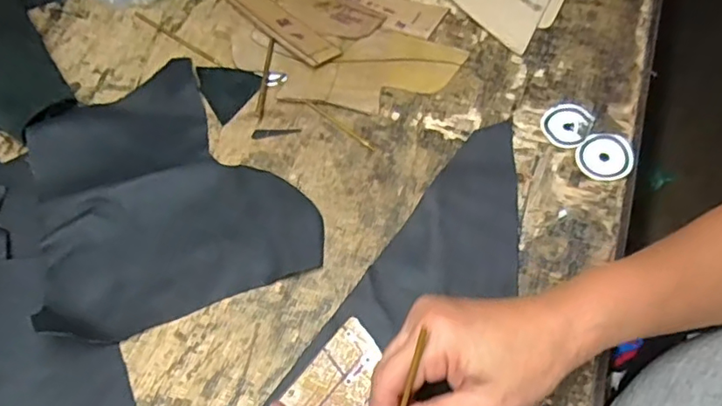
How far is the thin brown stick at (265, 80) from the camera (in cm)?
44.6
